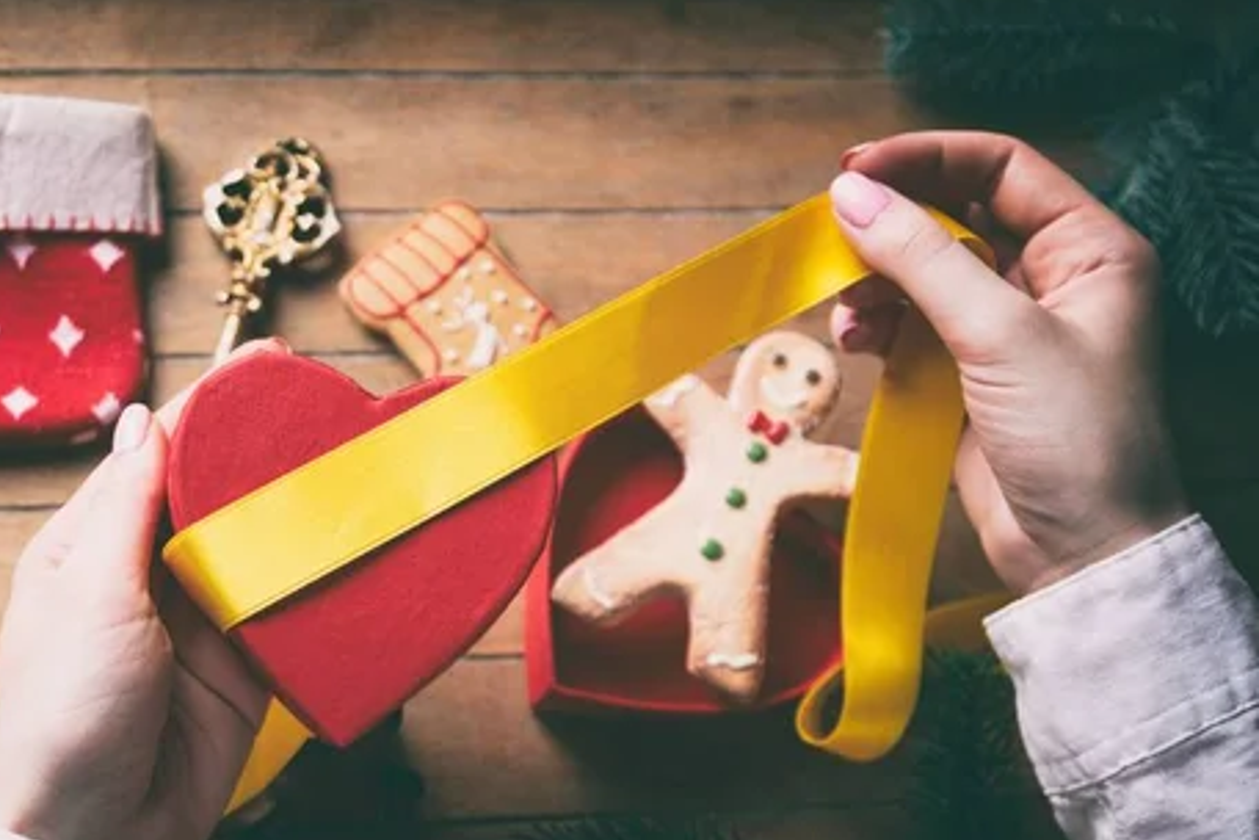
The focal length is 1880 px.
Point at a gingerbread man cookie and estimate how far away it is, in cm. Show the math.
Position in the image: (724, 507)
Edge pixels: (688, 667), (807, 338)
Size in pixels = √((807 - 688)² + (667 - 338)²) = 350 px
Actual size ≈ 11.5 cm
Distance = focal length · actual size / size in pixels = 1880 · 11.5 / 350 = 61.8 cm
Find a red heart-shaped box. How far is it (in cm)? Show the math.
Position in the image: (385, 587)
Edge pixels: (216, 371), (448, 664)
Size in pixels = √((448 - 216)² + (664 - 371)²) = 374 px
Actual size ≈ 10.6 cm
Distance = focal length · actual size / size in pixels = 1880 · 10.6 / 374 = 53.3 cm
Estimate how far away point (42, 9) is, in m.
0.699
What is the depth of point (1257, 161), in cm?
61.8
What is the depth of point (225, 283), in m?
0.681
